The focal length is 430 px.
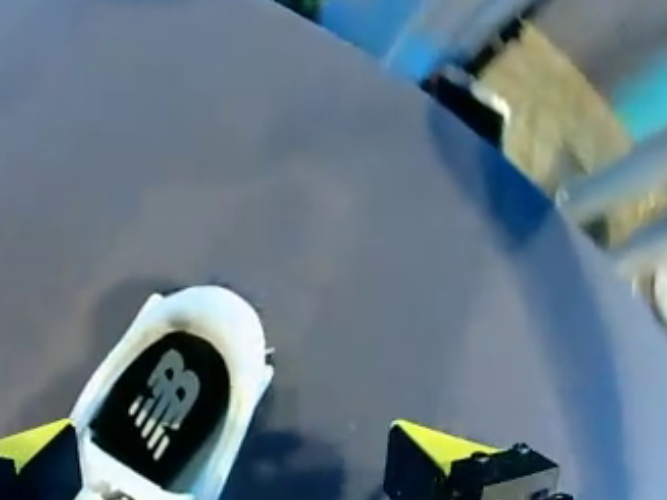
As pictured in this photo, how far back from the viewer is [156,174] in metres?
0.281

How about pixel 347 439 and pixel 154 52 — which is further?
pixel 154 52

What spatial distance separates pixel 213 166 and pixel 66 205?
0.109 m

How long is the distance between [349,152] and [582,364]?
309 millimetres

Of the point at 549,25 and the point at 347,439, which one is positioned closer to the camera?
the point at 347,439

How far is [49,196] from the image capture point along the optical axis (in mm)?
251

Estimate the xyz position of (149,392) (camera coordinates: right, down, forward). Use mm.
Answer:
(-82, 66, 176)

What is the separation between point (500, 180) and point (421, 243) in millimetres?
120

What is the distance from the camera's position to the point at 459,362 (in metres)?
0.325

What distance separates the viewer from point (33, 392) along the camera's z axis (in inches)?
8.51

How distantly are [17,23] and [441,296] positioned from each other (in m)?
0.437

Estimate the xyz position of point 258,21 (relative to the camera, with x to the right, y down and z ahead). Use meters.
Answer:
(-0.058, -0.205, 0.344)

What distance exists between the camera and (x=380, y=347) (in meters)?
0.305

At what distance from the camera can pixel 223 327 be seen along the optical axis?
6.58 inches

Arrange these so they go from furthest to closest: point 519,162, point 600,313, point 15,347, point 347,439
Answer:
point 519,162, point 600,313, point 347,439, point 15,347

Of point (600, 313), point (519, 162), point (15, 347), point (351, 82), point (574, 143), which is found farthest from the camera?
point (574, 143)

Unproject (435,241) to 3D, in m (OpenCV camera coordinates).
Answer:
(0.083, -0.007, 0.343)

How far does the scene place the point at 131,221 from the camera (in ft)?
0.877

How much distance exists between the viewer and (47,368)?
22.4 centimetres

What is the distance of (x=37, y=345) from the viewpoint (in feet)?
0.738

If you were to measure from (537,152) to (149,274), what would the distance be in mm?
1645

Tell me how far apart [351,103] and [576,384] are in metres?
0.340

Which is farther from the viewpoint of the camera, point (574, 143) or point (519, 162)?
point (574, 143)
